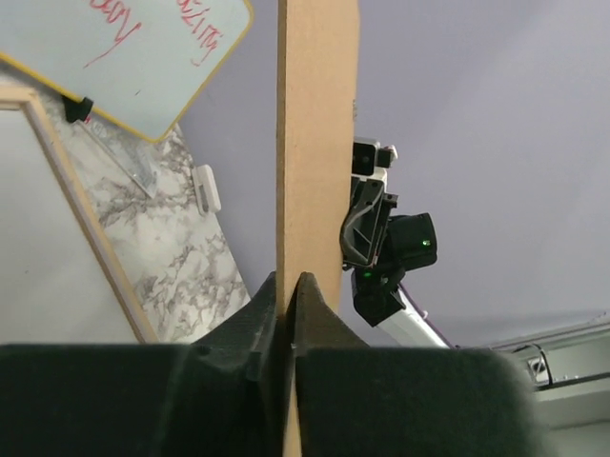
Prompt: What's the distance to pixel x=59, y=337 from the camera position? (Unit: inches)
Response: 15.1

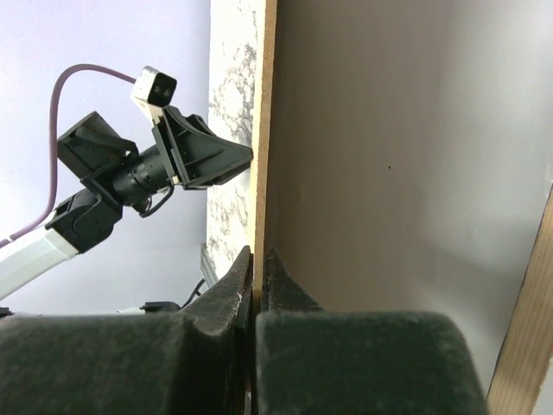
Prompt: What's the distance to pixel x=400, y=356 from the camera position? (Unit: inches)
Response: 1.2

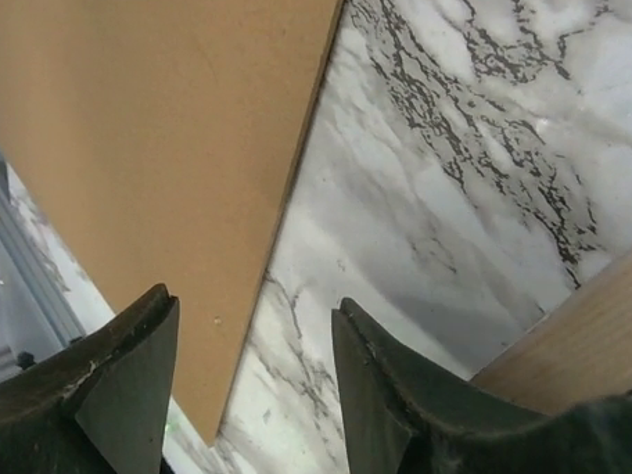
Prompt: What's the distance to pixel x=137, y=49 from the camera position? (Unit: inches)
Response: 8.5

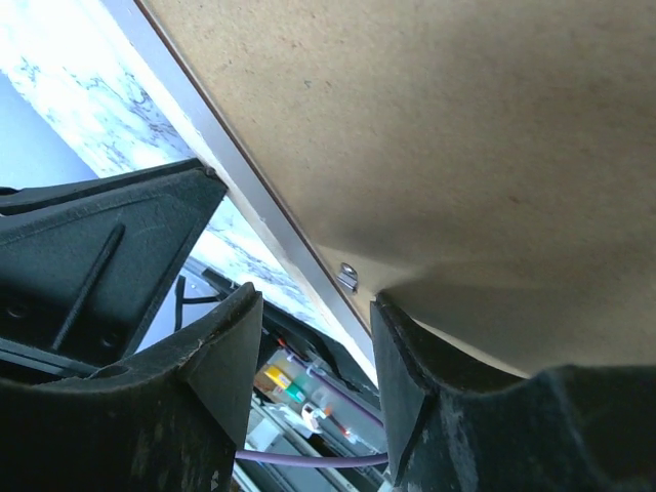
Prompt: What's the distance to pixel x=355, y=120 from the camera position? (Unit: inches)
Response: 3.4

